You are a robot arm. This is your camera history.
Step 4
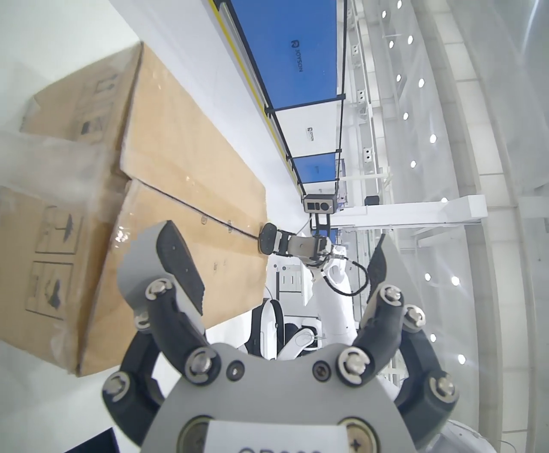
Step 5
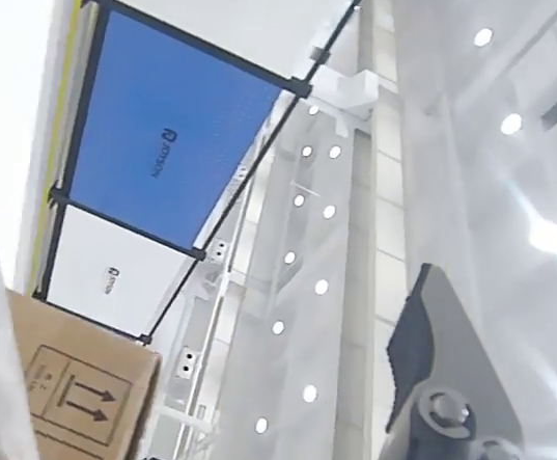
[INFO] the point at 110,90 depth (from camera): 2.5 m
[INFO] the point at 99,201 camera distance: 3.1 m
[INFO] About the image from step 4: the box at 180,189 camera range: 0.2 m
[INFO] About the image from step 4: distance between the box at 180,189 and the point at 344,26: 2.7 m
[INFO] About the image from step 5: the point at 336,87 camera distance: 6.9 m
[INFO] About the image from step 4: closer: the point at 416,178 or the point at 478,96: The point at 478,96
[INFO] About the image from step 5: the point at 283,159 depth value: 7.5 m
